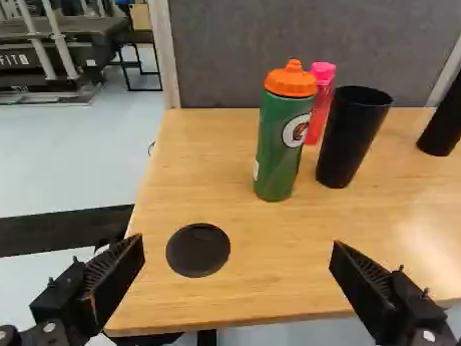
**the green bottle how wide
(in mm) Digits only.**
66

**What would the green bottle measure tip to tip in mm? Digits only.**
217

**Quick one: depth of the black tumbler in mm? Digits only.**
381

